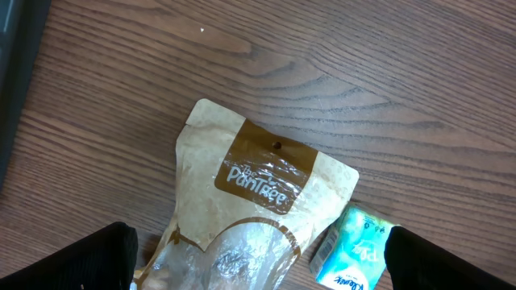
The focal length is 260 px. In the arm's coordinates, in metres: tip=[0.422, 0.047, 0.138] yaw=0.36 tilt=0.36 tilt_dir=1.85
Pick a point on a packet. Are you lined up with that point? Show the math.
Packet: at (264, 189)
Where the gripper would land: (253, 172)
Gap right in the picture: about 0.008 m
Gap up in the picture: about -0.015 m
Picture right, in the arm's axes = (cos(yaw), sin(yaw)) = (cos(0.36), sin(0.36)) = (0.936, 0.352)
Picture up, in the arm's axes = (-sin(yaw), cos(yaw)) = (-0.352, 0.936)
Move = gap right * picture right + gap up * picture up = 0.008 * (0.936, 0.352) + (-0.015) * (-0.352, 0.936) = (0.013, -0.011) m
Goal = tip + move = (0.422, 0.047) + (0.013, -0.011) = (0.435, 0.036) m
Length of the move = sqrt(0.013^2 + (-0.011)^2) = 0.017 m
Lined up (within 0.02 m)? 0.017 < 0.02, so yes
